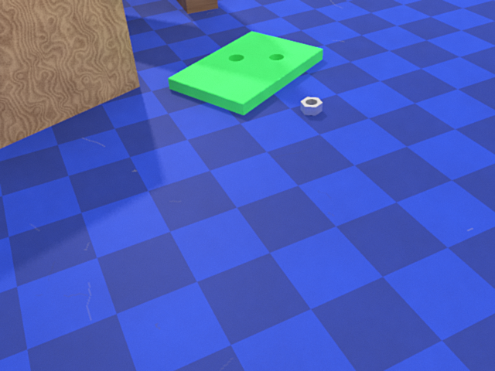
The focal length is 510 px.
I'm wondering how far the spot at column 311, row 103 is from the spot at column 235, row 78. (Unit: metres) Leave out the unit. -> 0.062
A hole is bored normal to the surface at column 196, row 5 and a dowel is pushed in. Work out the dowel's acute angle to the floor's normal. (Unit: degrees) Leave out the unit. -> 90
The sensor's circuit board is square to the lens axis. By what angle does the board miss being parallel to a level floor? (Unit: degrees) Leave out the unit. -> 51
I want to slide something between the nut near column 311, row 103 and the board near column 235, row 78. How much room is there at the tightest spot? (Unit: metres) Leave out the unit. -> 0.029
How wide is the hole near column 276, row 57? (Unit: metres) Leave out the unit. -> 0.012
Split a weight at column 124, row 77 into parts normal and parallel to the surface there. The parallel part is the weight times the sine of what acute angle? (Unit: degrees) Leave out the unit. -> 90
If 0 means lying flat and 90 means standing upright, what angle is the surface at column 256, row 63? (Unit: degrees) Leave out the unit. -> 0
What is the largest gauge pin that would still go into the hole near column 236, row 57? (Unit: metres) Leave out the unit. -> 0.013
